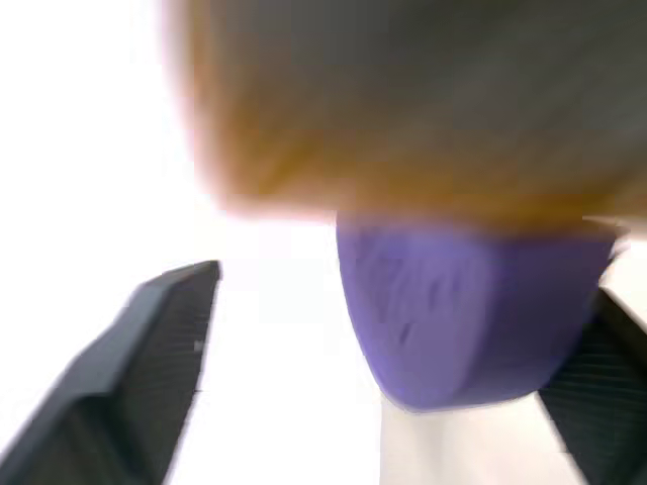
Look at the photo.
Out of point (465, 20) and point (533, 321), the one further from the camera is point (533, 321).
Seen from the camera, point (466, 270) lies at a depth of 6.1 centimeters.
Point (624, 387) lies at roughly 6.1 centimeters from the camera.
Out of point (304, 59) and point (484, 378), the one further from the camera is point (484, 378).
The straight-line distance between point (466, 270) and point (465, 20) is 3.5 centimeters.
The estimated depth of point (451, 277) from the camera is 6.3 centimeters.
